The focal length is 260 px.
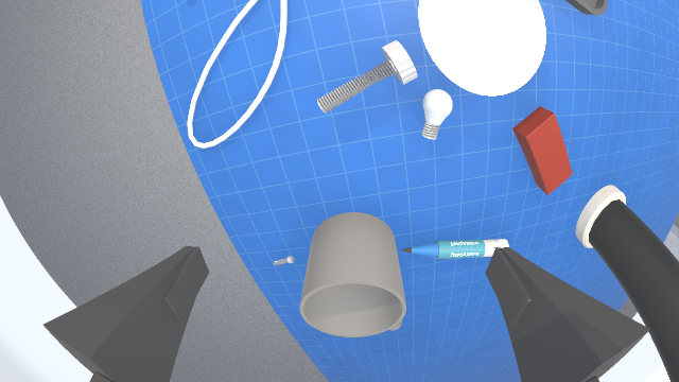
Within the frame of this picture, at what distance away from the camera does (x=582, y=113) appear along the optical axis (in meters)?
0.168

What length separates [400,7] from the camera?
14.7cm

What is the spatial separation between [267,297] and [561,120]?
387 millimetres

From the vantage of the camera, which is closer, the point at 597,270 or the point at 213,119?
the point at 213,119

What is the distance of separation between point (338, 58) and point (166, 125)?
3.281ft

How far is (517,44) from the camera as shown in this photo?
14.1cm

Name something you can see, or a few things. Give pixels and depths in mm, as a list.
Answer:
- bolt [373,75]: 158 mm
- mug [349,261]: 183 mm
- bowl [484,41]: 149 mm
- marker [458,248]: 234 mm
- block [543,149]: 169 mm
- bulb [435,111]: 165 mm

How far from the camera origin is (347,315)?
8.94 inches

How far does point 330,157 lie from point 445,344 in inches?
15.20

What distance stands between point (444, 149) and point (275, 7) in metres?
0.169

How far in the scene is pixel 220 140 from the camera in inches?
7.82

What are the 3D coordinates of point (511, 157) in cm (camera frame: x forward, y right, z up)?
(19.9, 15.5, 3.0)

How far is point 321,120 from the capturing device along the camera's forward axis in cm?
19.3

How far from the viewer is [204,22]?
152mm

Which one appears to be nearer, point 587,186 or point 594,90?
point 594,90

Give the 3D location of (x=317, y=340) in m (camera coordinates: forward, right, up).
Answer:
(0.367, -0.034, -0.235)

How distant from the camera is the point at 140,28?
0.655 metres

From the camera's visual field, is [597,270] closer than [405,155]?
No
